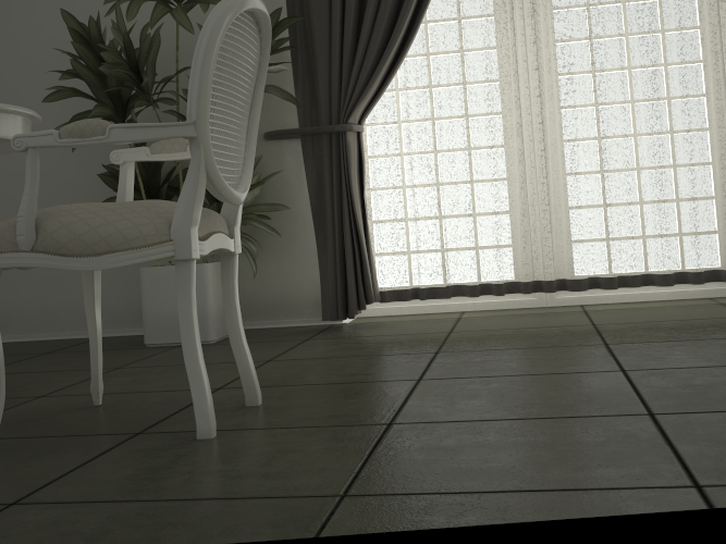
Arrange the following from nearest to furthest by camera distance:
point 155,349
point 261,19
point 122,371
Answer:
point 261,19 → point 122,371 → point 155,349

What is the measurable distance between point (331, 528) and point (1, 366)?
1.11 meters

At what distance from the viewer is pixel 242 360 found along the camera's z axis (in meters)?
2.62

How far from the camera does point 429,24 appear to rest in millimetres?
4592

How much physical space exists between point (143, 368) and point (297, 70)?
171 centimetres

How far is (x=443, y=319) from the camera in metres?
4.62

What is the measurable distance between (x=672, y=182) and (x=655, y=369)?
1.94 meters

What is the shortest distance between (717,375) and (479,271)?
2.09 metres

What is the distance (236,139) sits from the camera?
249 cm

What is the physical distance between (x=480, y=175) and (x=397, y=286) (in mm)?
668

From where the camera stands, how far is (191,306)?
2.27m

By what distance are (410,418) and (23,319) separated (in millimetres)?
3329

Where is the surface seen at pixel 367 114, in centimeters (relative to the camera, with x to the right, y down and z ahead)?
(2, -74, 446)

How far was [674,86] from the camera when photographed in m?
4.42

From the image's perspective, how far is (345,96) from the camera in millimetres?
4428

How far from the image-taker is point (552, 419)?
219cm

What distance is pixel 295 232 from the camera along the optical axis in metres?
4.79

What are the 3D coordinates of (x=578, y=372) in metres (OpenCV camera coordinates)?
(0.62, 0.29, 2.80)

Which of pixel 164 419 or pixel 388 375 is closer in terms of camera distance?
pixel 164 419

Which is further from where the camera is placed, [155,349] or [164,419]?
[155,349]

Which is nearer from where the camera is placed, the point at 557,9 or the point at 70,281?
the point at 557,9

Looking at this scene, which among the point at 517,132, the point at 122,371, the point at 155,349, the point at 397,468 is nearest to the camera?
the point at 397,468

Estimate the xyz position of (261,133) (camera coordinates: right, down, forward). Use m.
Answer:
(-0.51, -0.70, 4.79)
